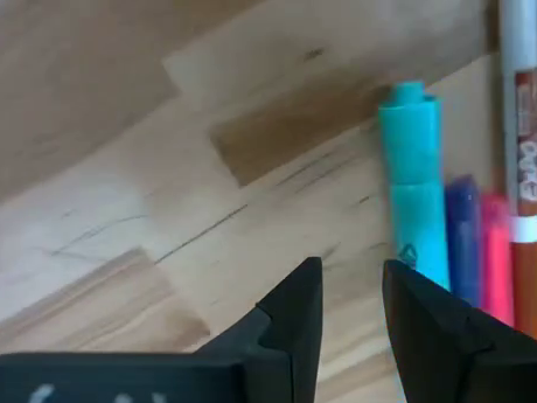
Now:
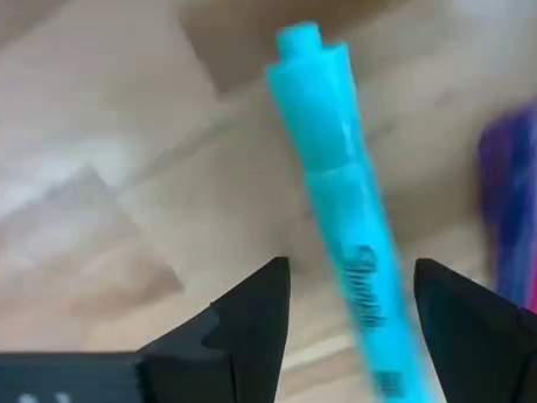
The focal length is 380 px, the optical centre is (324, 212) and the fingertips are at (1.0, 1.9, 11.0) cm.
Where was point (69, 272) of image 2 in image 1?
[115, 328]
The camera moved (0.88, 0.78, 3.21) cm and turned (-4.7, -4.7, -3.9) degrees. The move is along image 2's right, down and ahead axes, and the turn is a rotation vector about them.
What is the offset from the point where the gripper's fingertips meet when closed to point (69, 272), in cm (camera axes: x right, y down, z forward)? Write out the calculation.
In image 1: (115, 328)
Lens distortion: small
Without the rotation = (115, 328) rotated by (4.7, 4.7, 3.9) degrees = (152, 278)
Disparity in x = 152 - 69 = 83 px
Pixels from centre = 152 - 324 = -172 px
Depth = (focal length * move right - pixels from centre * move ahead) / disparity = (380 * 0.88 - (-172) * 3.21) / 83 = (334.4 - (-552.12)) / 83 = 886.52 / 83 = 10.7 cm
Right of the camera = (x - centre x) * depth / focal length = (69 - 324) * 10.7 / 380 = -7.2 cm
Down from the camera = (y - centre y) * depth / focal length = (272 - 212) * 10.7 / 380 = 1.7 cm
Offset = (right, down, depth) - fingertips = (-7.2, 1.7, 10.7) - (1.0, 1.9, 11.0) = (-8.2, -0.2, -0.3) cm
Would closing now pinch that exact spot? no
